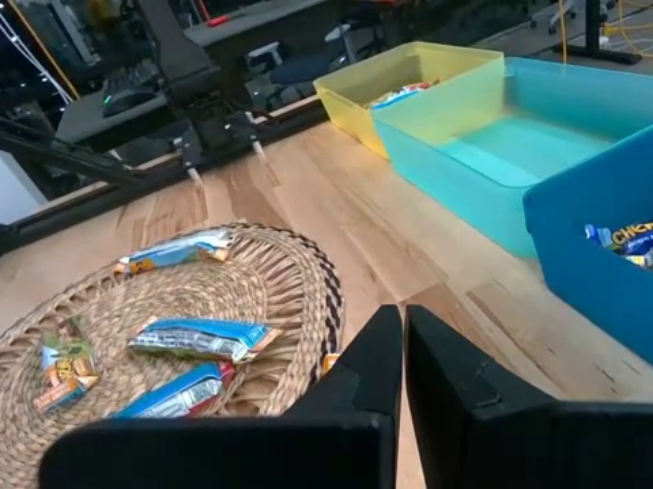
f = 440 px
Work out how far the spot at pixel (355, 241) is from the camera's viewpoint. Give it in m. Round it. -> 0.42m
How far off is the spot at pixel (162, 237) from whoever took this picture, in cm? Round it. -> 57cm
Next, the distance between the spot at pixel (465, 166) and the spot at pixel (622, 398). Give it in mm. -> 189mm
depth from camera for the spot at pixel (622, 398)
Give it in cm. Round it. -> 22cm
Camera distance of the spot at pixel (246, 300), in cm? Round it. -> 39cm
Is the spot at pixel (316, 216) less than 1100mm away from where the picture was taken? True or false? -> true
